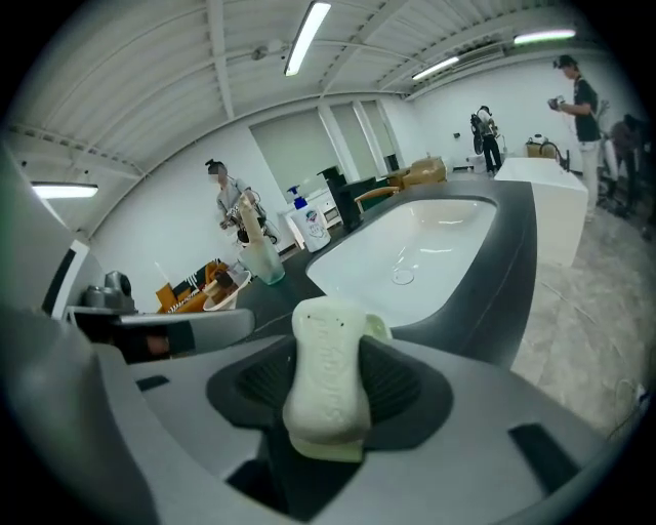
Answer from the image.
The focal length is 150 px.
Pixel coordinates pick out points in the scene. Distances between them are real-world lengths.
**I'm wondering how far the spot at pixel (203, 164) is from the spot at pixel (244, 205).**
The distance is about 295.4 cm.

**The spot at pixel (244, 205) vs the spot at pixel (407, 296), which is nearer the lens?**
The spot at pixel (244, 205) is nearer the lens.

**Tell me the distance from the viewpoint to the spot at pixel (328, 354).**
8.2 cm.

**Is the spot at pixel (360, 154) located more distant from the camera compared to the spot at pixel (203, 164)? Return a boolean.**
True

**The spot at pixel (437, 287) is how far from the camera?**
29.8 cm, roughly.

**How far away from the viewer does the spot at pixel (341, 214) sit?**
Somewhere near 44.0 cm.

**Judging from the image, how far is the spot at pixel (360, 154) from the spot at pixel (328, 354)?**
Around 404.8 cm.

